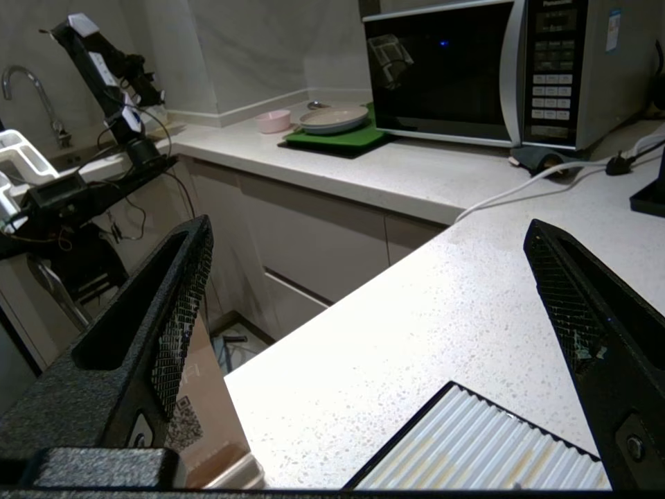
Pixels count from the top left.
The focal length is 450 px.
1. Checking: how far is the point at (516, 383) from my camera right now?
16.1 in
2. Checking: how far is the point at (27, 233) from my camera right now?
39.6 in
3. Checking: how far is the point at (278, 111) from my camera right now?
56.4 in
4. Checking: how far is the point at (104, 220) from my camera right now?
51.9 in
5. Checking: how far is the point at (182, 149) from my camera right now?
58.8 in
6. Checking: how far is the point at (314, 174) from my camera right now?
39.5 in
